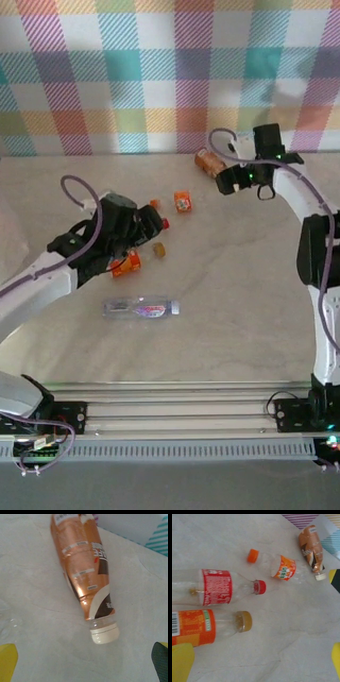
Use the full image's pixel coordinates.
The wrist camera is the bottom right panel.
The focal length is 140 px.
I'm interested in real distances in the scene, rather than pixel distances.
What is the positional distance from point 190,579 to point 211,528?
0.437ft

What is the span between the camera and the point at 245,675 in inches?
10.59

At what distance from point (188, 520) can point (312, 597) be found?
1.232 ft

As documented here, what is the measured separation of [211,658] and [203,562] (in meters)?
0.186

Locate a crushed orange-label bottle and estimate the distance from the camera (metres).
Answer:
(282, 568), 0.314 metres

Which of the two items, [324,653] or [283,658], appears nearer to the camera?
[283,658]

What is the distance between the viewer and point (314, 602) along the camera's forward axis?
41.7 cm

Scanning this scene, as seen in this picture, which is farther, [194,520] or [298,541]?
[298,541]

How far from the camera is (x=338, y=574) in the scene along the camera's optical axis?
295 mm

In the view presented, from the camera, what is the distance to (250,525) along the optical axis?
36.3cm

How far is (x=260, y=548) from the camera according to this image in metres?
0.361

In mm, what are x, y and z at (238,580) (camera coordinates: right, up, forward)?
(-32, 32, 249)

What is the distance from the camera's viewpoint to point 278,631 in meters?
0.330

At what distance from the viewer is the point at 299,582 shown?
1.179 ft

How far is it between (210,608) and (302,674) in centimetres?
27.6

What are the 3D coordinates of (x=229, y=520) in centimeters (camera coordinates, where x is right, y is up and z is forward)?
(-6.5, 18.8, 33.4)

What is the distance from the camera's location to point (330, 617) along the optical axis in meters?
0.438

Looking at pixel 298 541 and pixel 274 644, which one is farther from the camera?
pixel 298 541

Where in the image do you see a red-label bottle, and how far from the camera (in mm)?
[216, 586], 219 mm
